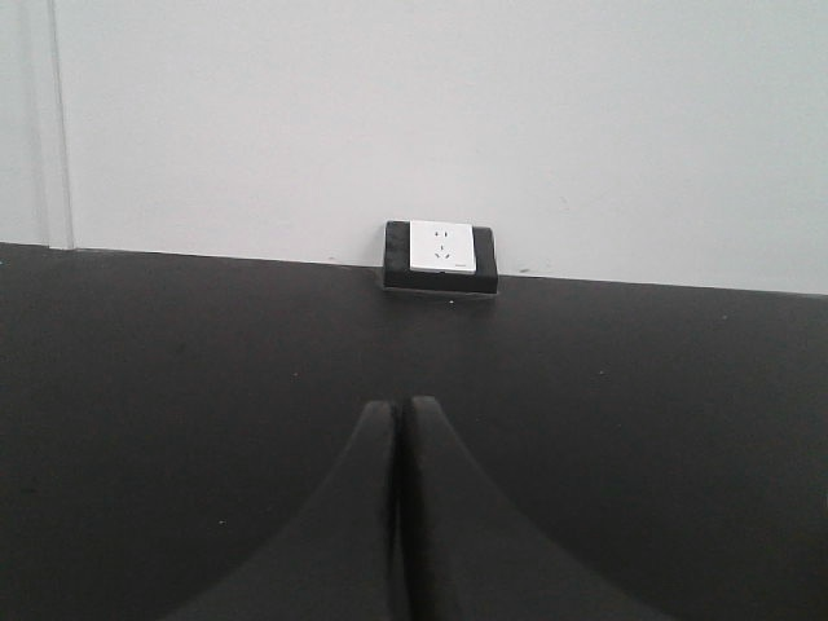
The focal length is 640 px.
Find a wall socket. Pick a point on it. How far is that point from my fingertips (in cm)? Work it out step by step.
Where the fingertips would meet: at (401, 441), depth ≈ 12.0 cm
Wall socket: at (441, 246), depth ≈ 83.6 cm
Forward = object depth − fingertip depth = 83.6 − 12.0 = 71.6 cm
Right of the fingertips ≈ 5.5 cm
Down from the fingertips ≈ -7.7 cm
Total distance = √(forward² + right² + down²) = √(71.6² + 5.5² + (-7.7)²) = 72.2 cm
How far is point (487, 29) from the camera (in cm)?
80.0
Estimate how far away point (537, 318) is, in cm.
75.1
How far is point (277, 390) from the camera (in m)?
0.54
